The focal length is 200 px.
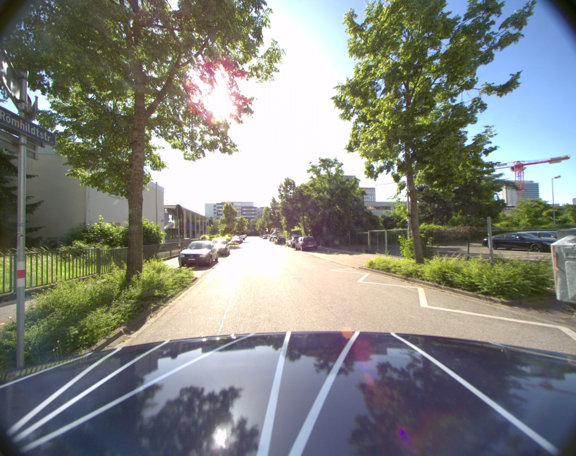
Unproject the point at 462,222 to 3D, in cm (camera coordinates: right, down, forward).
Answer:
(2824, -133, 3301)

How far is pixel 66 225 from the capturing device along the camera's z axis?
1359cm

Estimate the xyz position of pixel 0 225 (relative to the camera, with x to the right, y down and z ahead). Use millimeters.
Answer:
(-14278, -235, 10009)

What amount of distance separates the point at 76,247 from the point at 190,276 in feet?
29.9

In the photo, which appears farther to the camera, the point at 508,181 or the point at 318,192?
the point at 508,181

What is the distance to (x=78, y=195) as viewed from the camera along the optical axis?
540 inches

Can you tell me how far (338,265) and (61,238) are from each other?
18.2 metres

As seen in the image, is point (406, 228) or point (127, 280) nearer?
point (127, 280)

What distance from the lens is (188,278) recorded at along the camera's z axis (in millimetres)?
7622

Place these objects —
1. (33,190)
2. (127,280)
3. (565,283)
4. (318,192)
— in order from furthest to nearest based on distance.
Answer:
1. (318,192)
2. (33,190)
3. (127,280)
4. (565,283)

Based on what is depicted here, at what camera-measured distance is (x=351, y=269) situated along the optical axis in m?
10.1

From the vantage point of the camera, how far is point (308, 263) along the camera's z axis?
12787mm

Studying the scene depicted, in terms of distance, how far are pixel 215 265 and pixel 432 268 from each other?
11198mm

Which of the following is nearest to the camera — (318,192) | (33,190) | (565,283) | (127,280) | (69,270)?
(565,283)

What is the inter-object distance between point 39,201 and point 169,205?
72.1 feet

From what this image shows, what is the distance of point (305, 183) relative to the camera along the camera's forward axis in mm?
28127

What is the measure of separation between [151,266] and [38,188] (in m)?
13.5

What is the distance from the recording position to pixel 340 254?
16.7 metres

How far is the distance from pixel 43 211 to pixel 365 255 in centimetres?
2211

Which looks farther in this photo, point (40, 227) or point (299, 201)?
point (299, 201)

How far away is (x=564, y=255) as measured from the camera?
3.39 meters

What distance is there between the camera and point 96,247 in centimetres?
1199

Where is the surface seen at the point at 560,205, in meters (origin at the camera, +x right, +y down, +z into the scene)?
(51.25, -4.72, 38.22)
